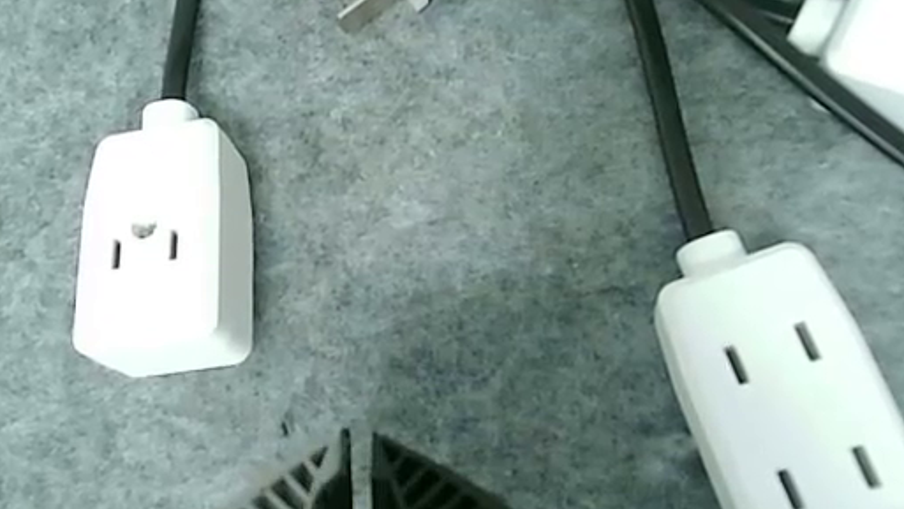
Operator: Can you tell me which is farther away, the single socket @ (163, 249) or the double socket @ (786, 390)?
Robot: the single socket
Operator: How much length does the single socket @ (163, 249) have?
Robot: 58mm
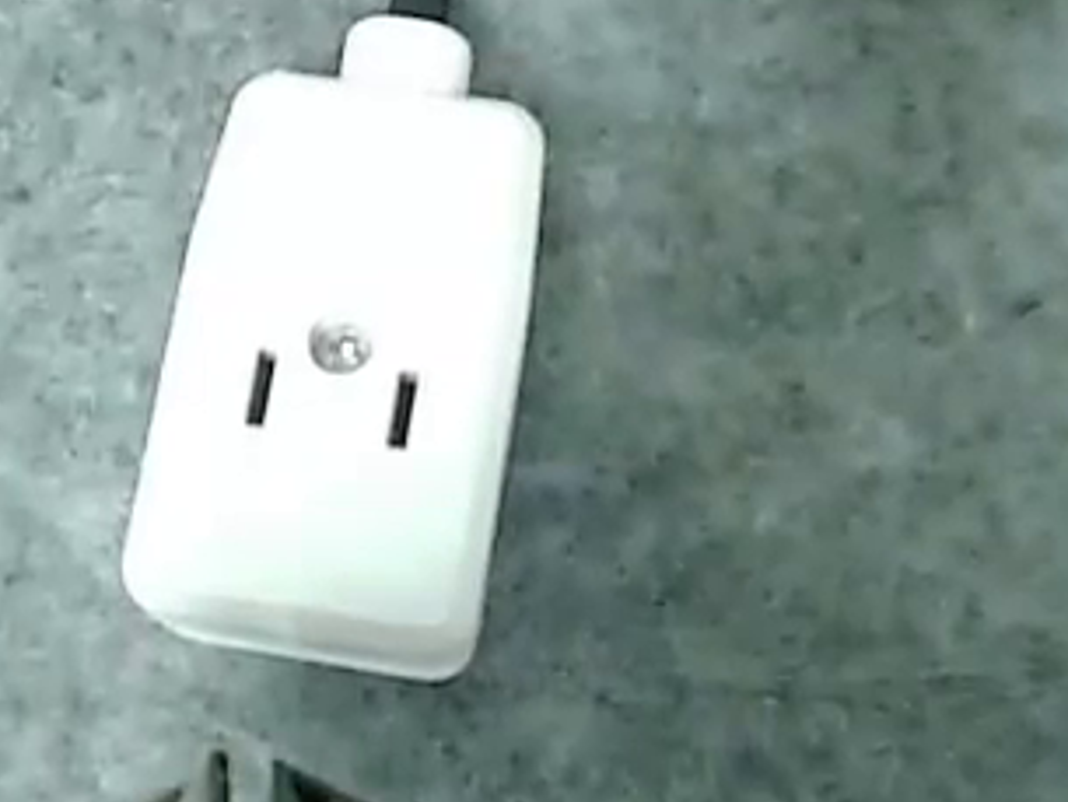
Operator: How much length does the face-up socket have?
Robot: 58mm
